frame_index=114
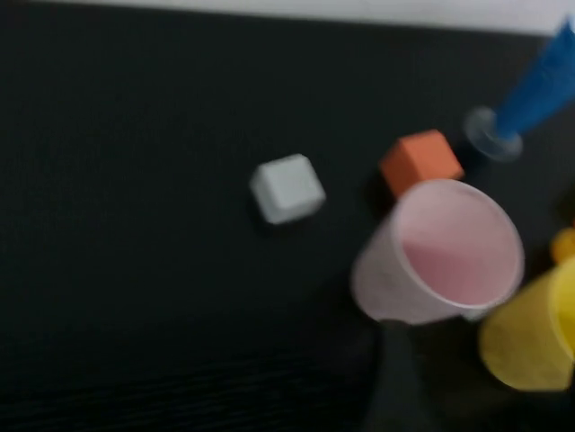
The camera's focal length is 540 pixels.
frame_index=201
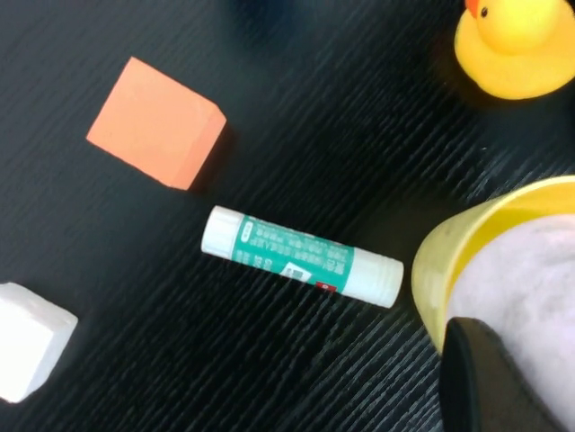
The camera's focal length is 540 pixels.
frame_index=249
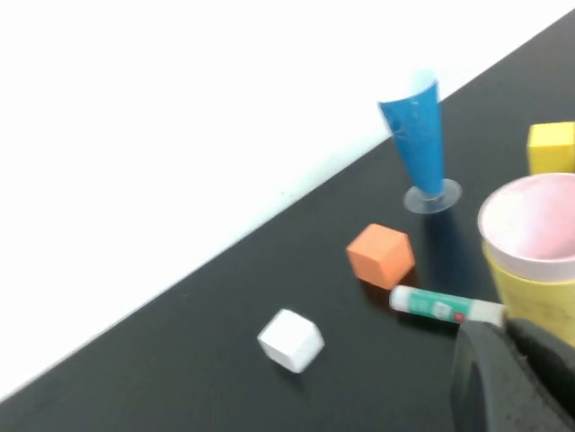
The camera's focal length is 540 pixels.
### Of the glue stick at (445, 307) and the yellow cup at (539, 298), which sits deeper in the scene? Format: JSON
{"answer": "glue stick"}

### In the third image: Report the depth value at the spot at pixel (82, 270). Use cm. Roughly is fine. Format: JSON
{"answer_cm": 54}

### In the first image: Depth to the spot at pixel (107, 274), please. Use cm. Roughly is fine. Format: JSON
{"answer_cm": 34}

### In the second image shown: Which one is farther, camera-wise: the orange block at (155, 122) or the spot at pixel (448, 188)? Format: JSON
{"answer": "spot at pixel (448, 188)"}

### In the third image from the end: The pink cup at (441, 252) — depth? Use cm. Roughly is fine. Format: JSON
{"answer_cm": 35}

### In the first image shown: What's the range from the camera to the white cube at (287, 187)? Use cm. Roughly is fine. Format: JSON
{"answer_cm": 37}

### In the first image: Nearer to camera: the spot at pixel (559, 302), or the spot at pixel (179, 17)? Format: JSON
{"answer": "spot at pixel (559, 302)"}

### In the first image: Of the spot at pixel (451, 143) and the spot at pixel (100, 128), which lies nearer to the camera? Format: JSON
{"answer": "spot at pixel (100, 128)"}

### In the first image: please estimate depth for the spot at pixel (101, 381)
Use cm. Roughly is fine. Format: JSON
{"answer_cm": 31}

